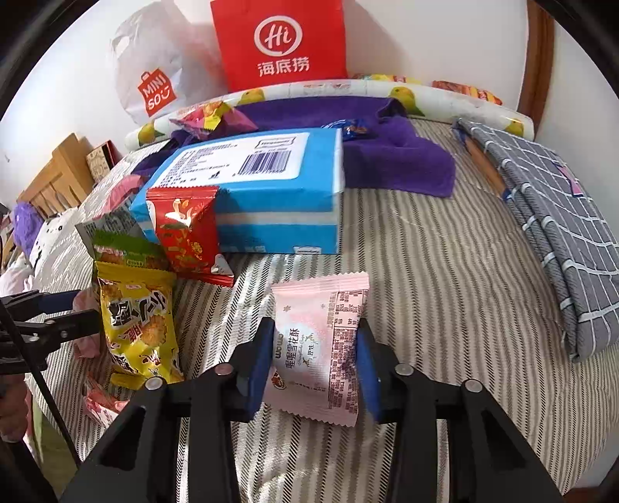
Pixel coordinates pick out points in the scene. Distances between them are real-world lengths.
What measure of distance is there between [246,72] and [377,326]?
0.467m

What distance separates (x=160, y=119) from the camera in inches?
13.42

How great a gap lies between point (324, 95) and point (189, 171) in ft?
0.925

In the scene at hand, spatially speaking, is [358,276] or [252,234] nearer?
[358,276]

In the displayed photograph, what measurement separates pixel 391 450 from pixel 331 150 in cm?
17.6

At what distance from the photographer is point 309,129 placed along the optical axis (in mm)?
162

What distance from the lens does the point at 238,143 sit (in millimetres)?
160

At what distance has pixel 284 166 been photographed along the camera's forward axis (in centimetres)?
13.1

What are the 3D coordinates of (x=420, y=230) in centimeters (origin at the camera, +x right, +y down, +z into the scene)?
(8.2, -2.5, 17.1)

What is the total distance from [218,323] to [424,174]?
0.206m

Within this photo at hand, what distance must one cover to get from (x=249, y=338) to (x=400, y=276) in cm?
10.2

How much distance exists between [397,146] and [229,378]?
0.807 ft

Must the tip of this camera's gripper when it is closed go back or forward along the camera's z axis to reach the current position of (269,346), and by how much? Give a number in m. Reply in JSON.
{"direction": "back", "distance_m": 0.024}

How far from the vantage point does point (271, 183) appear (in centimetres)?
12.4

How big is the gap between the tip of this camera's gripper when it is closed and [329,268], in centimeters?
4.3

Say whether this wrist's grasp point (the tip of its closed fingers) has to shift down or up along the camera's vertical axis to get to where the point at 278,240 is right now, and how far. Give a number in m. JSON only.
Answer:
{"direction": "up", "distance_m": 0.051}

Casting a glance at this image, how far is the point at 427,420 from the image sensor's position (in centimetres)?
5.1

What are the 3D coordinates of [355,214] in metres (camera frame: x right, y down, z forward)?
(0.033, -0.039, 0.187)

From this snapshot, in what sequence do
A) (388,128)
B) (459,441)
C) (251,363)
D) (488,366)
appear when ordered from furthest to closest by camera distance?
(388,128), (488,366), (251,363), (459,441)

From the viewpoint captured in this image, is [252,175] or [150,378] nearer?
[150,378]

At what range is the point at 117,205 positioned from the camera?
0.136m

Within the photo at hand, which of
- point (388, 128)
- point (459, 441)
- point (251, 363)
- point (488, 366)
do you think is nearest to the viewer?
point (459, 441)

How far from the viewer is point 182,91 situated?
1.044ft

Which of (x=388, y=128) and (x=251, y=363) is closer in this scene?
(x=251, y=363)

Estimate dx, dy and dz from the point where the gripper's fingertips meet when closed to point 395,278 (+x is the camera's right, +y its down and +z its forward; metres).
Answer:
(0.051, -0.027, 0.018)

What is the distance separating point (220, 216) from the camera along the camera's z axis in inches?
5.53

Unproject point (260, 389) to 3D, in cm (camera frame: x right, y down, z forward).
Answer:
(-2.0, 4.7, 7.9)
